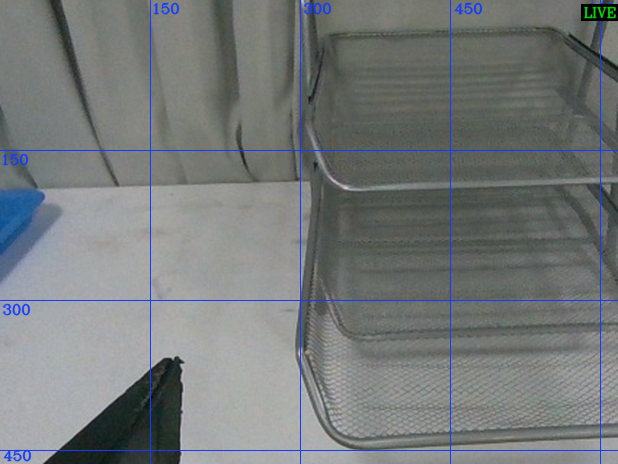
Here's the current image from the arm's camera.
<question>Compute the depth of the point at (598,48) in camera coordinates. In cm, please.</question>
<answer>61.5 cm</answer>
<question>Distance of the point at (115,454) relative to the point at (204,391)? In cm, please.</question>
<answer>40.0 cm</answer>
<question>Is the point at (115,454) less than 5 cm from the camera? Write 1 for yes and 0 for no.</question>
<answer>0</answer>
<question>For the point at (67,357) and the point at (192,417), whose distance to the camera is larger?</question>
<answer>The point at (67,357)</answer>
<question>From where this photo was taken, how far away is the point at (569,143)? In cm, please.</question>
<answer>57.8 cm</answer>
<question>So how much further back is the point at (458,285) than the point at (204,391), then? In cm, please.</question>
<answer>8.9 cm</answer>
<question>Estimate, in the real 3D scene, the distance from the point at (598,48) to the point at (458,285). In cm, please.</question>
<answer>31.5 cm</answer>
